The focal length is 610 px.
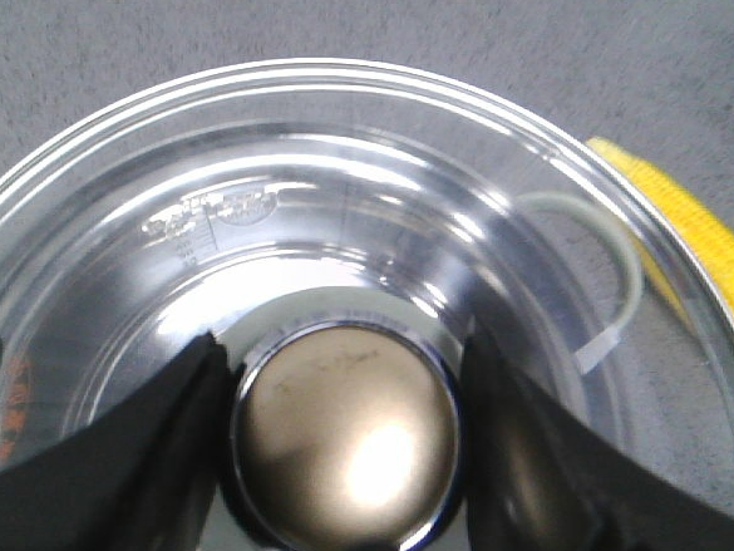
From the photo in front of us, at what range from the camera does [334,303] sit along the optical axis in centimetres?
12.3

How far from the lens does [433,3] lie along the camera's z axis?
47.5cm

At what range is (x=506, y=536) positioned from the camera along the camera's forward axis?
95mm

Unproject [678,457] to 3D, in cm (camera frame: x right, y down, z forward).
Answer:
(17.2, 10.0, 35.0)

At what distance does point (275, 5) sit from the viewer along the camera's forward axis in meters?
0.458

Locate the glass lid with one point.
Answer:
(331, 161)

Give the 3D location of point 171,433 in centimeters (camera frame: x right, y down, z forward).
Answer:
(-2.7, 2.2, 8.7)

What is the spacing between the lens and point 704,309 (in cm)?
16.8

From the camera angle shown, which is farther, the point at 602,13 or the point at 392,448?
the point at 602,13

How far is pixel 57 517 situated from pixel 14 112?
1.348 feet

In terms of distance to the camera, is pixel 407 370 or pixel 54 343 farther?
pixel 54 343

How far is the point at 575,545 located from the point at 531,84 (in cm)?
42.5

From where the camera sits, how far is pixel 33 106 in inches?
15.85

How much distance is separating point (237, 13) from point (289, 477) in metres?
0.426

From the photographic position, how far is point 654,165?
43.2cm

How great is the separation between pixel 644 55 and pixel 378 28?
0.675 feet

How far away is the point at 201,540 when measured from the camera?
0.348ft

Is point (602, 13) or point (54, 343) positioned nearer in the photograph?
point (54, 343)
